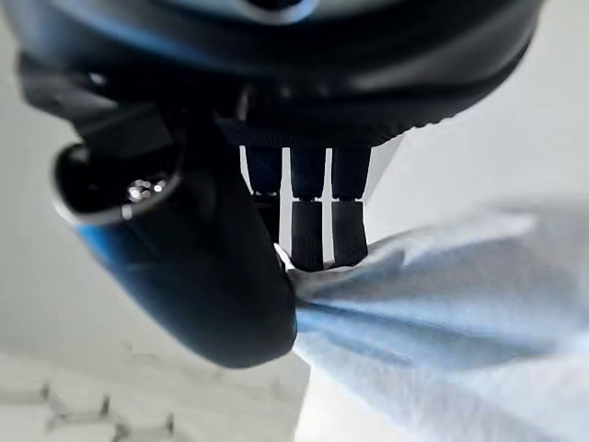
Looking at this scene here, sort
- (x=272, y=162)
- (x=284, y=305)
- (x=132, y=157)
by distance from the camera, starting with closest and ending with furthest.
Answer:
(x=132, y=157) → (x=284, y=305) → (x=272, y=162)

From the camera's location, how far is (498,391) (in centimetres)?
15.0

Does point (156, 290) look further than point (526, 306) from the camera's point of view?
No

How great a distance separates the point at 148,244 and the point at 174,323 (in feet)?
0.093

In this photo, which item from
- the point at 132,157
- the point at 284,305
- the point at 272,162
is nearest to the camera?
the point at 132,157

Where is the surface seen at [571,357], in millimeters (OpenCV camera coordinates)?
(147, 67, 144)

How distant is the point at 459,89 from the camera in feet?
0.206

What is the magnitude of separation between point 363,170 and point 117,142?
0.098 m

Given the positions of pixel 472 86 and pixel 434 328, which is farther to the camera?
pixel 434 328

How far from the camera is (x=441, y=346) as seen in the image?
0.149 metres

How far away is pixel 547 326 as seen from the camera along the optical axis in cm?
15.5

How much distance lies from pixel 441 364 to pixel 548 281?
8.5 centimetres

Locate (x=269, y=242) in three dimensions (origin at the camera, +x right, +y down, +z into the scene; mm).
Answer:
(-7, 4, 80)

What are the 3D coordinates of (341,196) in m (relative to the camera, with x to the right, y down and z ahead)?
(0.023, -0.016, 0.133)

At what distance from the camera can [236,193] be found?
0.066 metres

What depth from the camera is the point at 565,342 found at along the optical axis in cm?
14.8

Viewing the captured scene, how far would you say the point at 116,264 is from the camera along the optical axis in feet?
0.206

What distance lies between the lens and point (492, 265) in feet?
0.573

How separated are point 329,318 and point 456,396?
0.308 feet

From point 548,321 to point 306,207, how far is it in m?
0.151

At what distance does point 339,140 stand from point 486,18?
0.121 ft

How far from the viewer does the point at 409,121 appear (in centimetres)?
7.0

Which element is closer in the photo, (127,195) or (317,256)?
(127,195)
